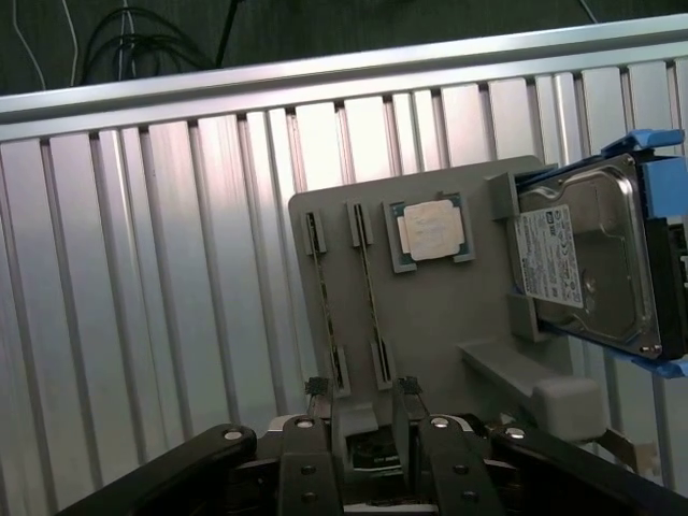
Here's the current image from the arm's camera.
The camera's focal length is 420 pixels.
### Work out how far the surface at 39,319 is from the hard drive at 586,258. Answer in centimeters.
I'd say 40.2cm.

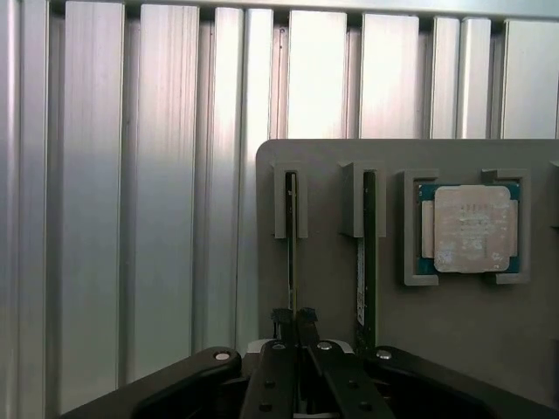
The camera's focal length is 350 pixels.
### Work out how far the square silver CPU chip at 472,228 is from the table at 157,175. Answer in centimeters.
I'd say 16.4cm.

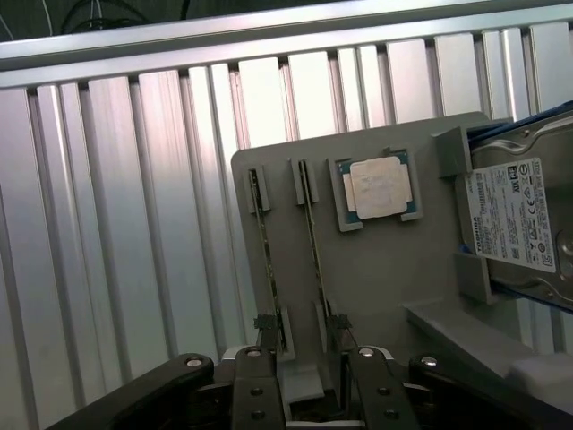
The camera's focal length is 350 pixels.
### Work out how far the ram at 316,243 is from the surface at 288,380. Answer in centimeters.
I'd say 10.5cm.

